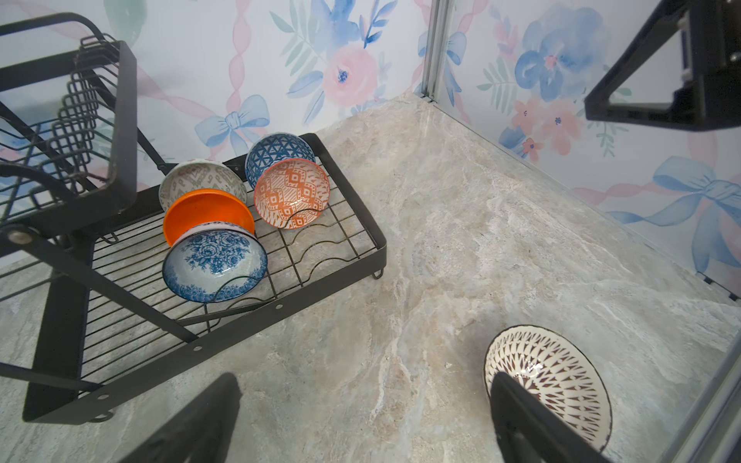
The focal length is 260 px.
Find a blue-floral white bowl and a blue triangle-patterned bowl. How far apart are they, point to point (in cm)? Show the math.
Blue-floral white bowl: at (215, 260), depth ~ 37.5 cm
Blue triangle-patterned bowl: at (278, 155), depth ~ 39.7 cm
Gap in the image plane ~ 17.1 cm
Depth gap = 39.7 - 37.5 = 2.2 cm
Distance = sqrt(gap in the image plane**2 + depth gap**2) = sqrt(17.1**2 + 2.2**2) = 17.2 cm
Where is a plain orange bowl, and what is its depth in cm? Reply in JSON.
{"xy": [204, 213], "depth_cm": 36.3}
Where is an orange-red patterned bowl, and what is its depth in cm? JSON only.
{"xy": [292, 192], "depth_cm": 44.9}
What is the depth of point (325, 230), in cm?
43.5
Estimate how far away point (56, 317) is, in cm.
31.1
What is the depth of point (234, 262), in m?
0.387
